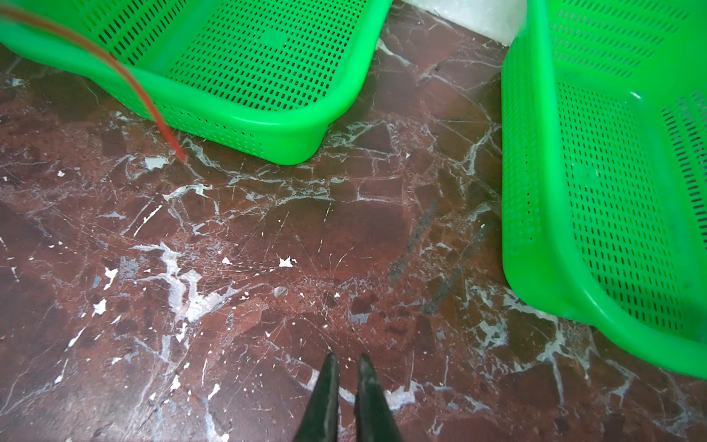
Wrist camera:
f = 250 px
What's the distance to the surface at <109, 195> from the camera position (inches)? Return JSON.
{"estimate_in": 8.7}
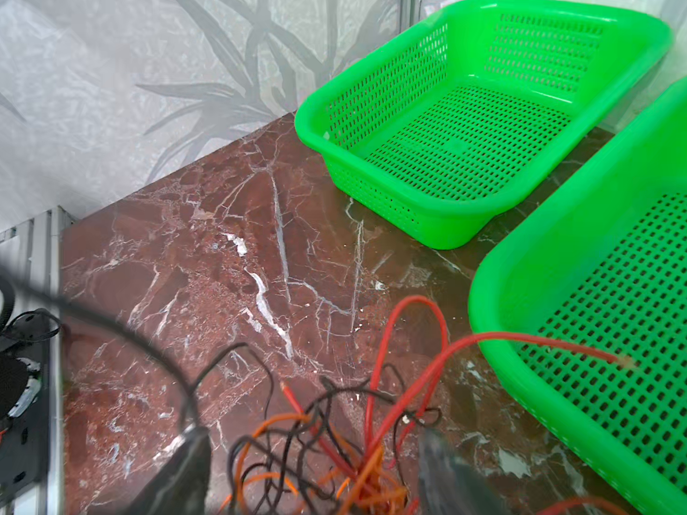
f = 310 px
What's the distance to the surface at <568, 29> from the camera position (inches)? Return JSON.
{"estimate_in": 17.0}
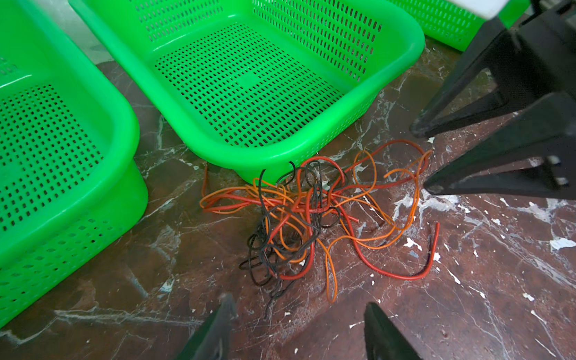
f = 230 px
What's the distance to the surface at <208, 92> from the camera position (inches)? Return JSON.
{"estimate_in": 13.1}
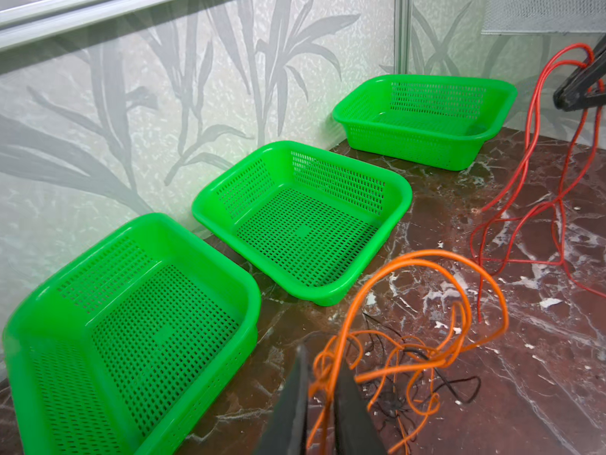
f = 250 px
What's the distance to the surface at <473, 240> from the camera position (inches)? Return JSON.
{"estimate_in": 16.5}
